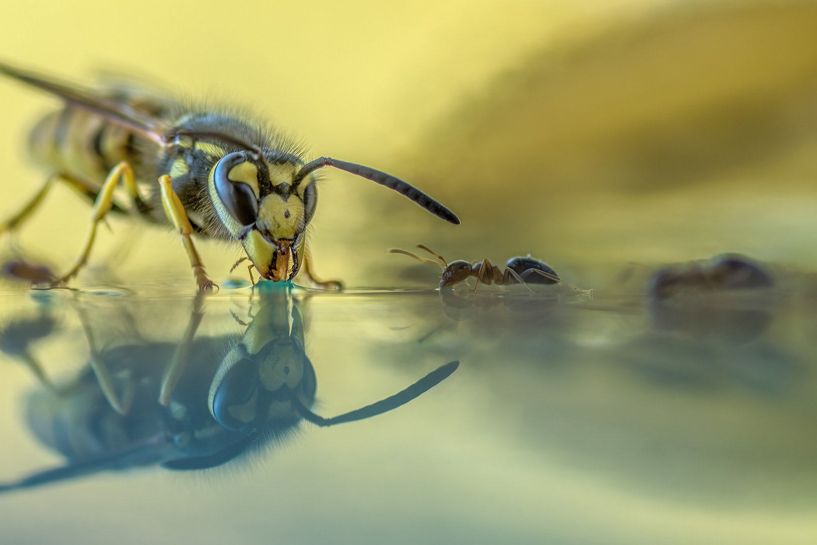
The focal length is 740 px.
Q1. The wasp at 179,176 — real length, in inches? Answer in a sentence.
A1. At full length, the wasp at 179,176 measures close to 0.6 in.

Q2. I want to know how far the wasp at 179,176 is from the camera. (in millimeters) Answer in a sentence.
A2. Looking through the camera, the wasp at 179,176 is about 26 mm away.

